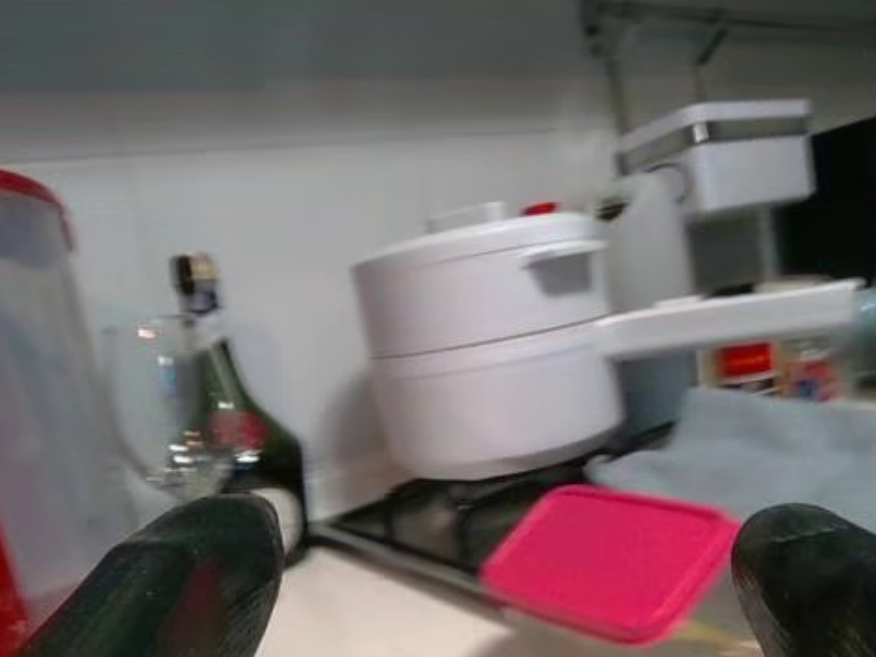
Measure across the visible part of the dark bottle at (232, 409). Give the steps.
Real span: about 21.9 cm
Edges: (176, 291), (302, 556)
Apparent span = sqrt((302 - 176)^2 + (556 - 291)^2) = 293 px
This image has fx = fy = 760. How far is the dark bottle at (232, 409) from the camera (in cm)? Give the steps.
Distance = focal length * real span / apparent span = 760 * 21.9 / 293 = 56.8 cm
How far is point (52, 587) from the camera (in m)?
0.384
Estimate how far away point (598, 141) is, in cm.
90.6
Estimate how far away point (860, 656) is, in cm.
7.4
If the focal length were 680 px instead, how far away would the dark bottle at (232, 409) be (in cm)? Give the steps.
Distance = focal length * real span / apparent span = 680 * 21.9 / 293 = 50.8 cm
